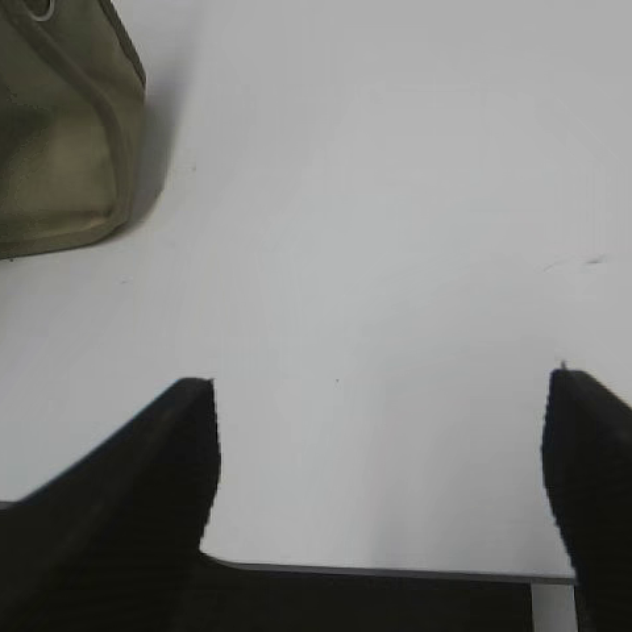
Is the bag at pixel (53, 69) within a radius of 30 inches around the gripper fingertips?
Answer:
yep
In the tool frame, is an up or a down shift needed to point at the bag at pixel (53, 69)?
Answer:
up
